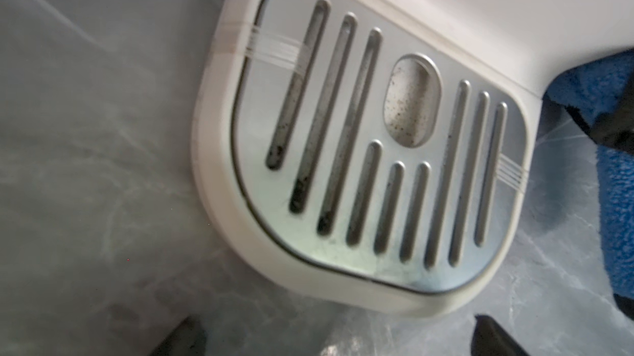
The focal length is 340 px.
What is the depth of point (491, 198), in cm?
11.7
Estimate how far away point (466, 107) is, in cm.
11.7
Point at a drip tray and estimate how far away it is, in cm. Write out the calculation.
Position in the image: (380, 140)
Edges: (301, 258), (429, 45)
Size in the image = √((429 - 301)² + (258 - 45)²) = 249 px
Real size ≈ 7.3 cm
Depth = focal length × real size / size in the image = 340 × 7.3 / 249 = 10.0 cm
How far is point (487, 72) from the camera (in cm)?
12.3
